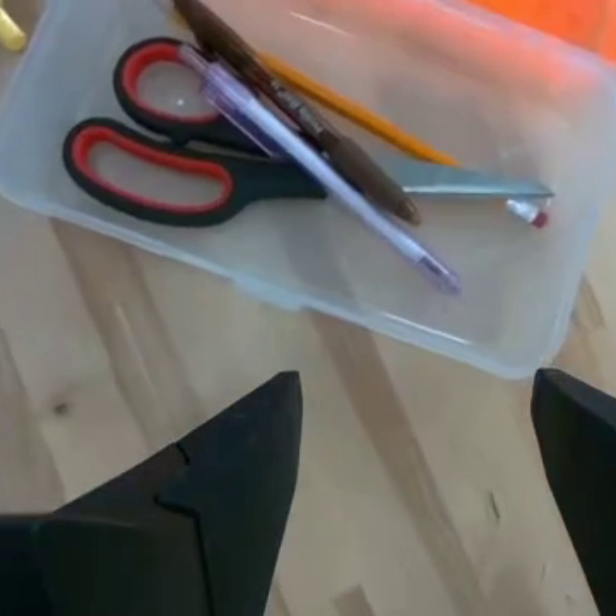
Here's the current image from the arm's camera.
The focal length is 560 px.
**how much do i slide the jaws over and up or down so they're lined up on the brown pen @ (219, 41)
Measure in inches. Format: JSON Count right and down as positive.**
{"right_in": -3.0, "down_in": -3.1}

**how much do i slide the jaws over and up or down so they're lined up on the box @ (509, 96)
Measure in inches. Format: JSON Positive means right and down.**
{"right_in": 1.9, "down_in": -2.2}

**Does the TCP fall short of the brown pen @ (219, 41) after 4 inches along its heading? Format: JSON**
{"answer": true}

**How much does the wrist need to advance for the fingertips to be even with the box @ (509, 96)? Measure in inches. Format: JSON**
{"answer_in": 6.9}

